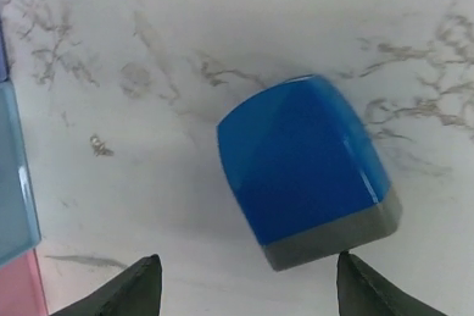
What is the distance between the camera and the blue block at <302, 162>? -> 138 mm.
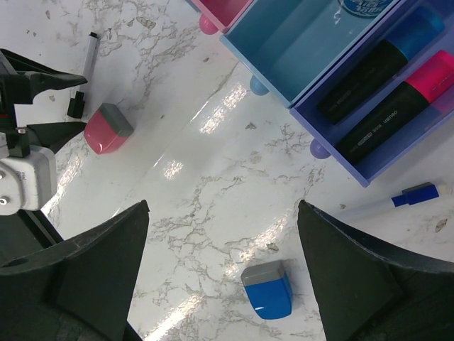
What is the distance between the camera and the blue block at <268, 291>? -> 275 mm.
